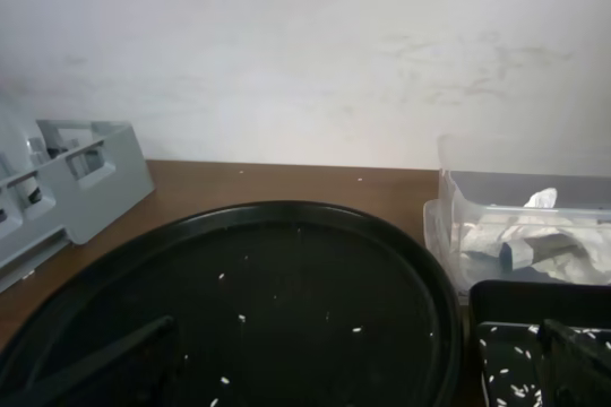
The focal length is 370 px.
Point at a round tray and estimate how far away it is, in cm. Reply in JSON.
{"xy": [300, 299], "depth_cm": 34.6}
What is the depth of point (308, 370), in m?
0.278
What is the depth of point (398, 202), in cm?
51.9
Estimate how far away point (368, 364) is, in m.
0.283
